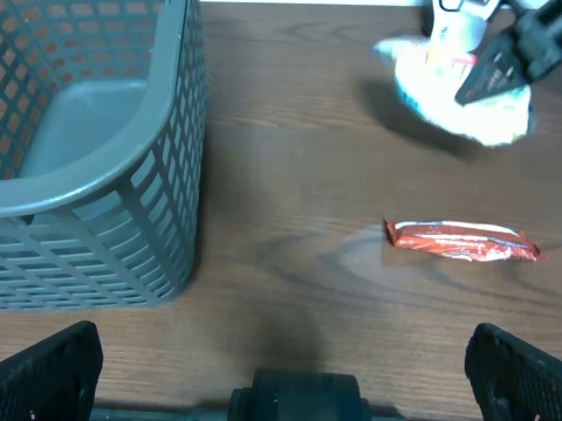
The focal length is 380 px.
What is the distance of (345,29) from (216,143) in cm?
34.9

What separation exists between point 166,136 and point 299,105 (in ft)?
1.18

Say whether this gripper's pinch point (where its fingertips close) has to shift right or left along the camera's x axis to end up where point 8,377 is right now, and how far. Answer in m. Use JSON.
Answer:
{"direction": "left", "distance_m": 0.048}

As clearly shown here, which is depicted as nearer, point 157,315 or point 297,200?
point 157,315

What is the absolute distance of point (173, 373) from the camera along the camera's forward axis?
0.38 meters

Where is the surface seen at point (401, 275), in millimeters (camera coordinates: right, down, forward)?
(139, 75, 440)

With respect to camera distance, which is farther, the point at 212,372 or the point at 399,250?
the point at 399,250

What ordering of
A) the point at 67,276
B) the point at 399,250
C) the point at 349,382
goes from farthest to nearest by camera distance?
the point at 399,250 → the point at 67,276 → the point at 349,382

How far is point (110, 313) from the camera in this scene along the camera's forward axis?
413 mm

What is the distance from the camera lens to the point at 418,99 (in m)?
0.45

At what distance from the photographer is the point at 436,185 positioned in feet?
1.67

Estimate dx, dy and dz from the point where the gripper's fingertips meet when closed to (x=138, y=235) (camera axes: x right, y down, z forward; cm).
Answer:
(-9.8, -1.6, 17.0)

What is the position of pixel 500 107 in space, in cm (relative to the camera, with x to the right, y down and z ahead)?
(24.8, -11.7, 42.8)

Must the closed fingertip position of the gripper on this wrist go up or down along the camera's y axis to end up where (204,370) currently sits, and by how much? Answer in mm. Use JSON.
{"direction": "down", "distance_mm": 128}

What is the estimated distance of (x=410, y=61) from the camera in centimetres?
45.1

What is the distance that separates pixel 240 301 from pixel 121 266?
166 millimetres

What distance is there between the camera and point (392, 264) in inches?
17.55

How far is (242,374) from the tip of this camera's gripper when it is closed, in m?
0.32

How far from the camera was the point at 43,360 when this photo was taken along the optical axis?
0.08 m

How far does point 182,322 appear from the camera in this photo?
409mm

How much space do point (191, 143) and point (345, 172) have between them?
227mm

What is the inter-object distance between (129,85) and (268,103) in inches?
8.79

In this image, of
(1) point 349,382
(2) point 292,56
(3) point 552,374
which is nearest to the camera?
(3) point 552,374

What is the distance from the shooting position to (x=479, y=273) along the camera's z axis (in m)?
0.44

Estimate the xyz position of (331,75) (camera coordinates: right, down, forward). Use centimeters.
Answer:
(8.4, -22.3, 62.6)

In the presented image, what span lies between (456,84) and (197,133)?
0.30m

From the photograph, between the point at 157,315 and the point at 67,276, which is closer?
the point at 67,276
